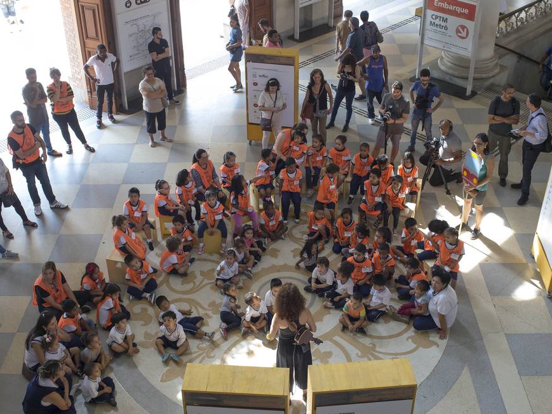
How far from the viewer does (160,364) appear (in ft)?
22.3

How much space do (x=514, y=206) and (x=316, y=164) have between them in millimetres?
2943

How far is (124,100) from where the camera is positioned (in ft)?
38.8

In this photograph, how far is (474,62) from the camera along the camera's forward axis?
39.1ft

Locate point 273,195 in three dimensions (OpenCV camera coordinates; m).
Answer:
(-0.04, -0.17, 9.16)

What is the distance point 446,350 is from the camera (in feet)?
22.9

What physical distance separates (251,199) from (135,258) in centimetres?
220

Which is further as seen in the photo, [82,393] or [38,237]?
[38,237]

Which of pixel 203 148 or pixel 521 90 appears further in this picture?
pixel 521 90

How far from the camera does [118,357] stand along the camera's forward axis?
6889 millimetres

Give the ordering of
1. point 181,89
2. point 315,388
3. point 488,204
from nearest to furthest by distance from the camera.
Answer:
point 315,388 → point 488,204 → point 181,89

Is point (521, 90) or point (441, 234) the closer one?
point (441, 234)

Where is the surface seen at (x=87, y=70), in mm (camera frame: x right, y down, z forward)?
(-3240, -2340, 10957)

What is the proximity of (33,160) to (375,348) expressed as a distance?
5.26 metres

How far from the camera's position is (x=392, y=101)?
9689 mm

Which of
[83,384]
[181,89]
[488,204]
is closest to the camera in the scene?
[83,384]

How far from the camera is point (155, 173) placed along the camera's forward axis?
10.1 meters

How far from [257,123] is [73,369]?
5.38m

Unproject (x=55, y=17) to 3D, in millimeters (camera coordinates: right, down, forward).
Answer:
(-6118, -5263, 17709)

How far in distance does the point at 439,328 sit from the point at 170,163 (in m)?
5.21

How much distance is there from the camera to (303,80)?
1303 cm

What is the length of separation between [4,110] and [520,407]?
10.4 meters

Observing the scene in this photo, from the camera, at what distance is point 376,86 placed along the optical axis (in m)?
11.1
